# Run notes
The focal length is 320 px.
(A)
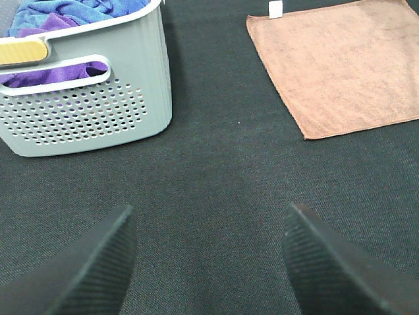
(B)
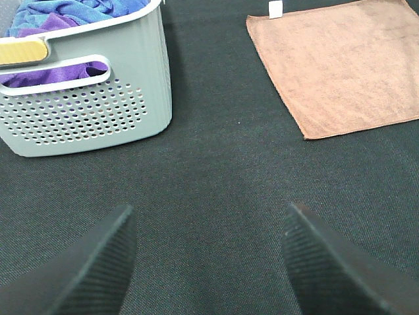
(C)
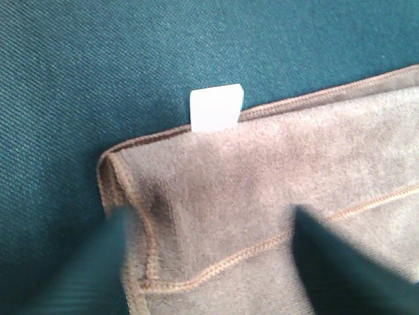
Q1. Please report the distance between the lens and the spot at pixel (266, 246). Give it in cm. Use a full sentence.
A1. The spot at pixel (266, 246) has a depth from the camera of 18.4cm.

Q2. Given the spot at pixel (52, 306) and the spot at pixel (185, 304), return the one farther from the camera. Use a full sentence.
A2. Comparing the spot at pixel (52, 306) with the spot at pixel (185, 304), the object at greater depth is the spot at pixel (185, 304).

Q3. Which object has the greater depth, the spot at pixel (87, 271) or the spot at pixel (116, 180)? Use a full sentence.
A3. Comparing the spot at pixel (116, 180) and the spot at pixel (87, 271), the more distant object is the spot at pixel (116, 180).

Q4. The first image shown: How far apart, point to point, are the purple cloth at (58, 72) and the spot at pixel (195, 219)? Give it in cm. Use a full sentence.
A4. As the crow flies, the purple cloth at (58, 72) to the spot at pixel (195, 219) is 23.1cm.

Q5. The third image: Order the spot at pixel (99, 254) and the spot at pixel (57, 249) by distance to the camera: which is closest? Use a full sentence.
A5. Looking at the spot at pixel (99, 254) and the spot at pixel (57, 249), the camera sits closer to the spot at pixel (99, 254).

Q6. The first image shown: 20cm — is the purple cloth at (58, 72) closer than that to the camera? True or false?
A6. false

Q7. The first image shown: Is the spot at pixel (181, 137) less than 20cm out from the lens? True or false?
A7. false

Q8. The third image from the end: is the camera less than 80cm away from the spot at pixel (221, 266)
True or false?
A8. true

